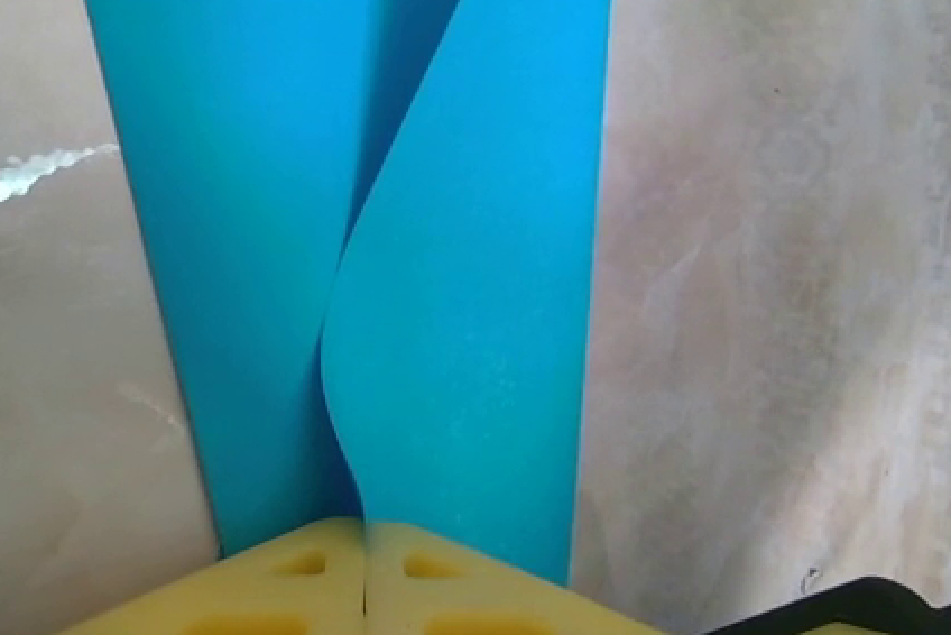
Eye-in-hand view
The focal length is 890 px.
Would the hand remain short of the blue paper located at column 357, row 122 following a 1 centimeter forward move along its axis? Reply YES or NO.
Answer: YES.
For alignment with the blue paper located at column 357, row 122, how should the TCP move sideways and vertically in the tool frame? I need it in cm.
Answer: Left 0.1 centimeters / up 4.2 centimeters.
